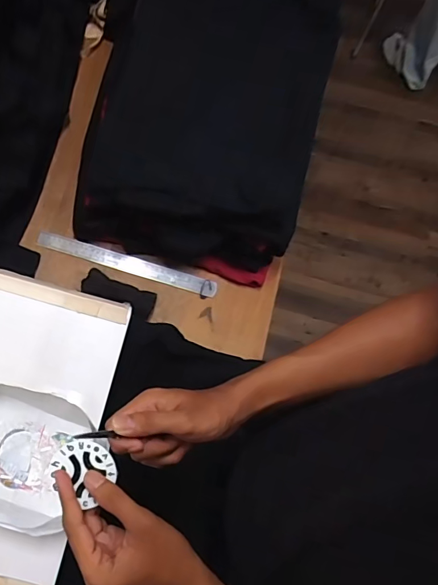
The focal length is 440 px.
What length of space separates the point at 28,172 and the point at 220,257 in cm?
34.8

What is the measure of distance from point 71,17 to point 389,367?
0.83 m

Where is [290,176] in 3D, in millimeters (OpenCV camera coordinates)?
(103, -174, 823)

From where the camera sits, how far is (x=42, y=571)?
17.77 inches

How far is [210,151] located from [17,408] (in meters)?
0.52

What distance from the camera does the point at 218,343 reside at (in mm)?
784

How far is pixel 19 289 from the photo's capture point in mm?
566

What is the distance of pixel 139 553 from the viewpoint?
314mm

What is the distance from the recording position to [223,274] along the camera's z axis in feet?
2.71

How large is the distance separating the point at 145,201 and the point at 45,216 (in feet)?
0.75

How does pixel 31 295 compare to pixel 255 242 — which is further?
pixel 255 242

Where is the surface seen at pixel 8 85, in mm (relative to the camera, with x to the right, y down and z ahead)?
(-307, -292, 663)

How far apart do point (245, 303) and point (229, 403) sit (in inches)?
16.11

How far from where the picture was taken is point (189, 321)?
784 mm

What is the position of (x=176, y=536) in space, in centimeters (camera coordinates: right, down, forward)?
(-3.2, 20.2, 33.5)

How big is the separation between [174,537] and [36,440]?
0.25 metres

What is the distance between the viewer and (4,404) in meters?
0.50

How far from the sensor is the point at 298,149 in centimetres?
83.8

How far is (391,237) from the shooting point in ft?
6.41
